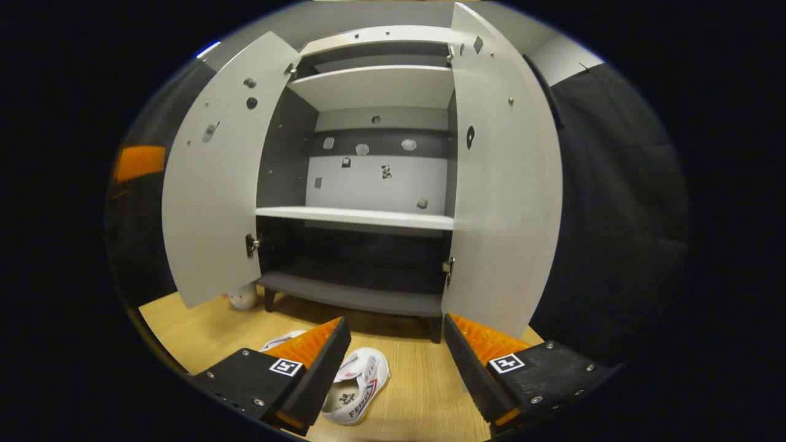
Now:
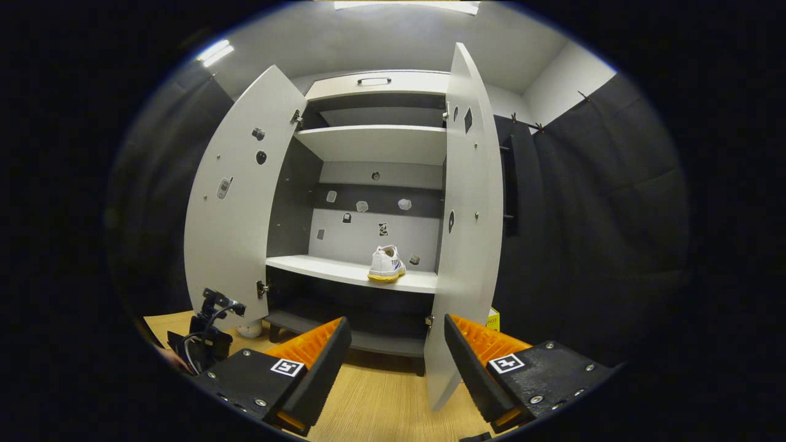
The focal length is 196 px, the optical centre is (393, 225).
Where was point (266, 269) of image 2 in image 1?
[257, 220]
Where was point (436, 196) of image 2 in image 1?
[443, 136]
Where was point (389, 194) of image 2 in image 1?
[391, 136]
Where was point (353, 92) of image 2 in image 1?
[350, 44]
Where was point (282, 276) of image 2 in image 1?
[275, 228]
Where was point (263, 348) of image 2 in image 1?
[259, 318]
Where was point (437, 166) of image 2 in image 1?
[442, 108]
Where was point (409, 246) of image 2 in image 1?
[415, 188]
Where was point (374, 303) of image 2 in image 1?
[380, 255]
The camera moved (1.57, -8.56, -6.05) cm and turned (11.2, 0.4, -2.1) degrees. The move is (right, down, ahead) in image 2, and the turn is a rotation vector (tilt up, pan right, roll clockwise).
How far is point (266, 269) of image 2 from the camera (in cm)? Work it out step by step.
In image 1: (257, 220)
Lens distortion: too large to triangulate
Depth ≈ 48.0 cm
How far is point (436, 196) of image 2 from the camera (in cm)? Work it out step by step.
In image 1: (443, 136)
Lens distortion: too large to triangulate
Depth ≈ 72.9 cm
